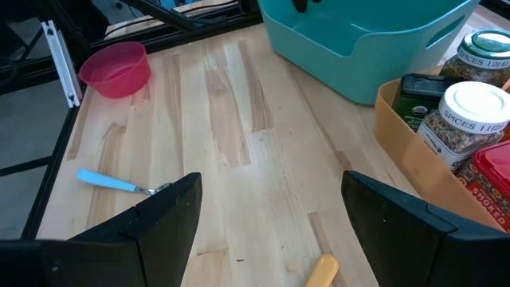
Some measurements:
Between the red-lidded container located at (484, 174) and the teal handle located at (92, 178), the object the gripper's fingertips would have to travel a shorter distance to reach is the red-lidded container.
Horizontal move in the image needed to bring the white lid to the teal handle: left.
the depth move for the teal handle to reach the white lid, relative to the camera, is closer
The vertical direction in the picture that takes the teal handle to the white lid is up.
